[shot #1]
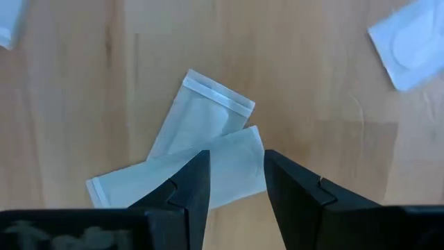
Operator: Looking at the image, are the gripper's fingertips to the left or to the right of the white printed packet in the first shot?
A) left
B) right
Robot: A)
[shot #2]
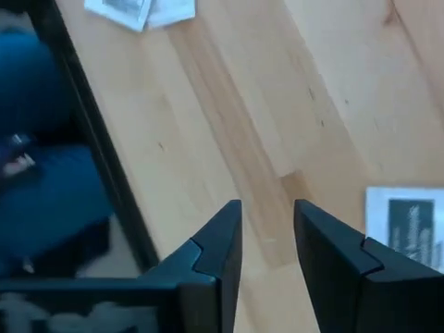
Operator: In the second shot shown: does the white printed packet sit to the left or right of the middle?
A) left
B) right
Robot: B)
